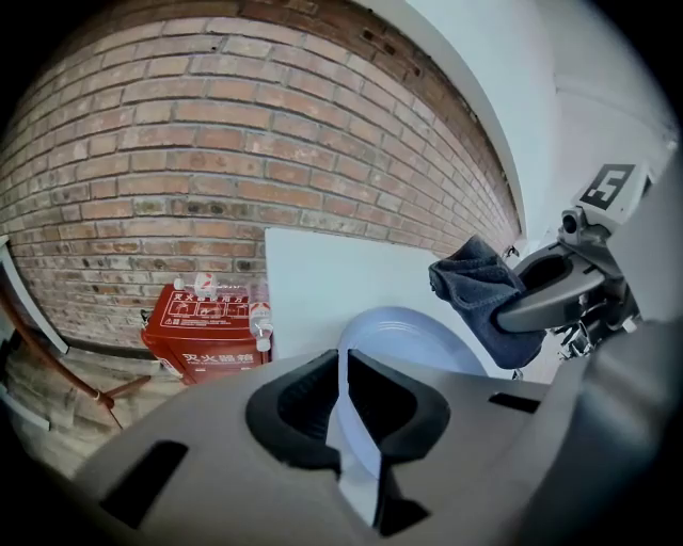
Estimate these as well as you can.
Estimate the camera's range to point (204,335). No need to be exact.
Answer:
332mm.
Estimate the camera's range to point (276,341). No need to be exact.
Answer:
184mm.
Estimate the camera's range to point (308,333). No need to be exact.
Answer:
213mm.
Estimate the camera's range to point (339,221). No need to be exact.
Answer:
525mm.
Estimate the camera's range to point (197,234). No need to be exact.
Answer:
355mm.
